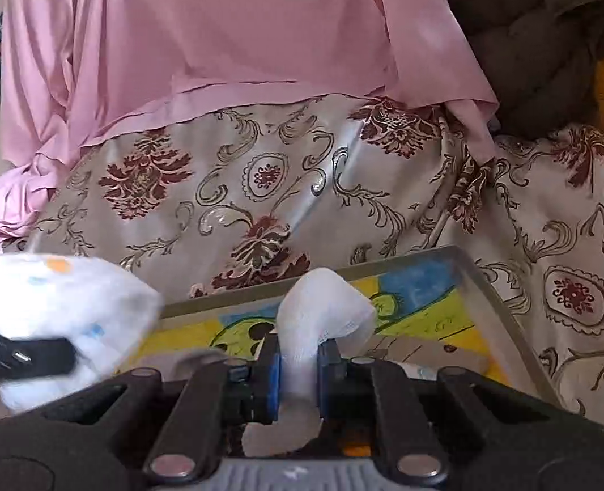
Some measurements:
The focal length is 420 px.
In this image, which is closer: the surface at (548, 287) or the surface at (178, 445)? Format: JSON
Answer: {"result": "surface at (178, 445)"}
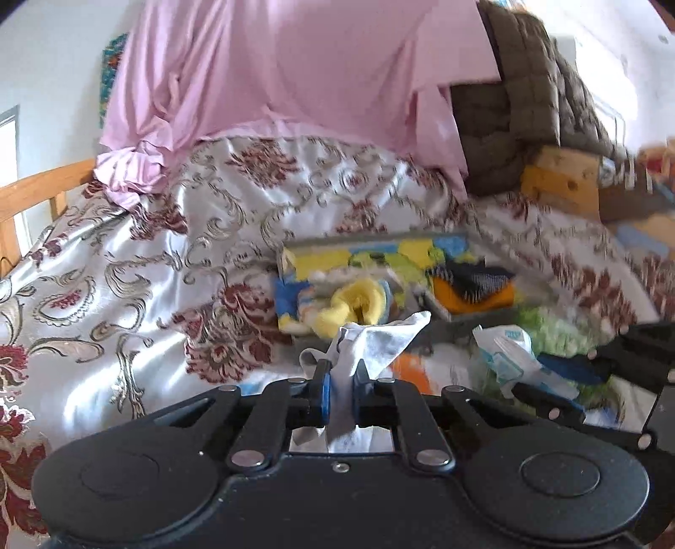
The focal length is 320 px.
In this image, which is closer: the surface at (218, 229) or the surface at (365, 96)? Format: JSON
Answer: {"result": "surface at (218, 229)"}
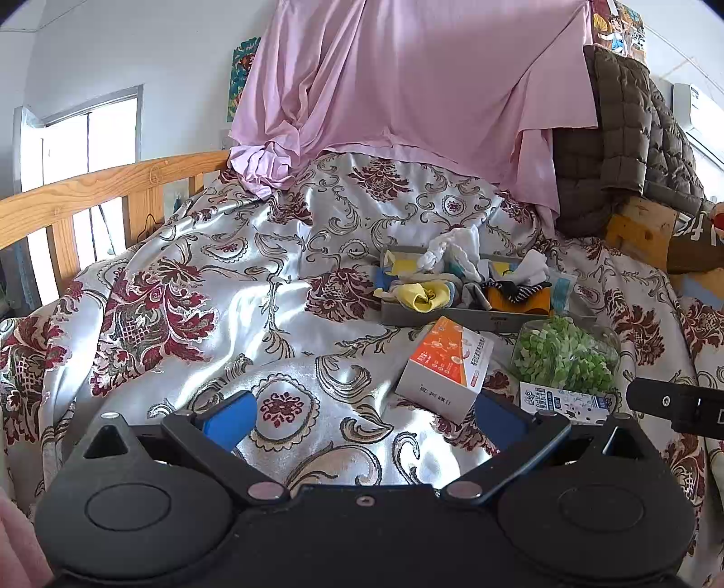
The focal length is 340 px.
In this image, which is closer: the surface at (453, 295) or the surface at (394, 46)? Format: JSON
Answer: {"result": "surface at (453, 295)"}
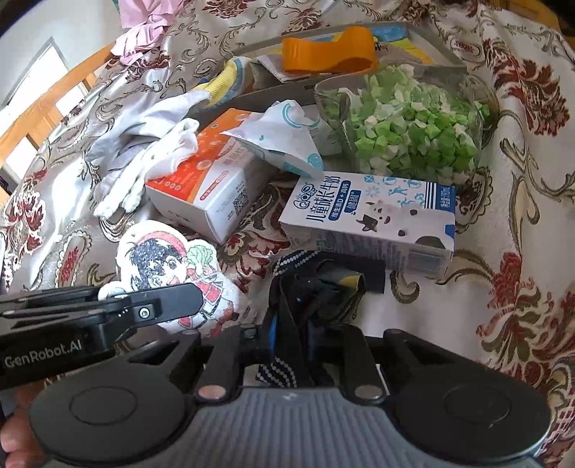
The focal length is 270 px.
In this image, which is closer: the surface at (410, 123) or the surface at (81, 146)? Format: JSON
Answer: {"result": "surface at (410, 123)"}
